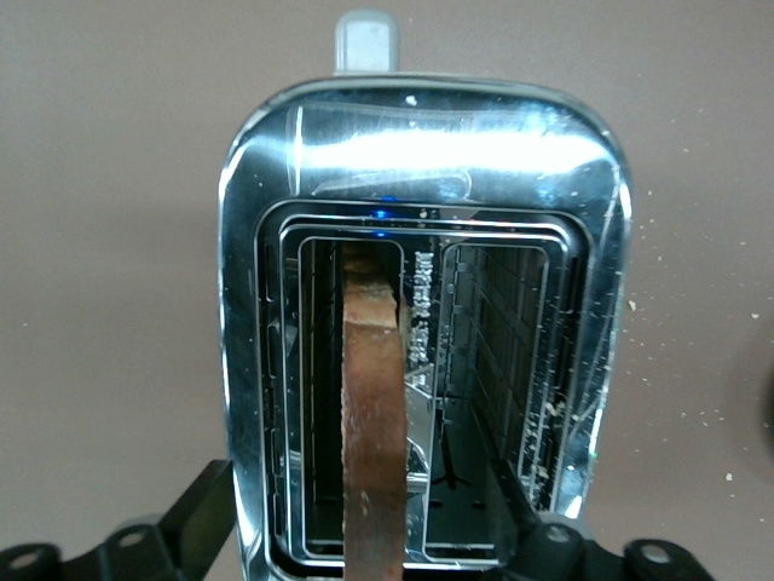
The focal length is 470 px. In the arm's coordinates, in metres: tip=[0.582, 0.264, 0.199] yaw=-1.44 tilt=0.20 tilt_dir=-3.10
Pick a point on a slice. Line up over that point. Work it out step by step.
Slice: pixel (374, 400)
Where the gripper would land: (361, 472)
Offset right in the image: about 0.007 m
Offset up in the image: about 0.039 m
Image right, in the arm's axes = (cos(yaw), sin(yaw)) = (cos(-1.44), sin(-1.44)) = (0.130, -0.991)
Image up, in the arm's axes = (-sin(yaw), cos(yaw)) = (0.991, 0.130)
Move = offset right * image right + offset up * image up = 0.007 * (0.130, -0.991) + 0.039 * (0.991, 0.130) = (0.040, -0.002) m
New position = tip + move = (0.582, 0.264) + (0.040, -0.002) = (0.622, 0.262) m
Length of the move = sqrt(0.040^2 + (-0.002)^2) = 0.040 m
Lined up before moving (within 0.02 m)? 0.040 >= 0.02, so no
